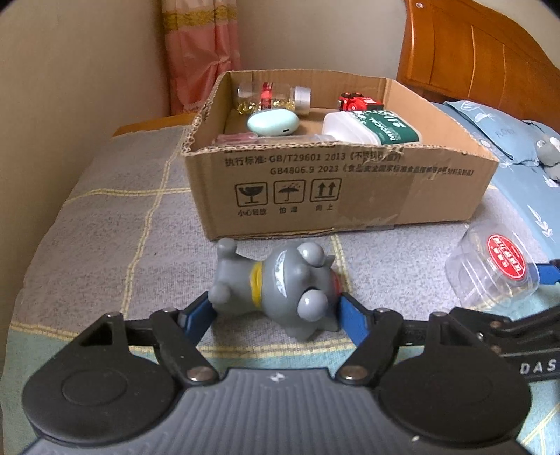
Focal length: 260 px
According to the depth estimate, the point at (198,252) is 18.7 cm from the camera.
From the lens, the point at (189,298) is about 16.2 cm away.
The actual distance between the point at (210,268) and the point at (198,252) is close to 1.8 cm.
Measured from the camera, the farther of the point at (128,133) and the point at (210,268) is the point at (128,133).
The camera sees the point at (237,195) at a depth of 16.4 cm.
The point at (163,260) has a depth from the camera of 18.1 cm.
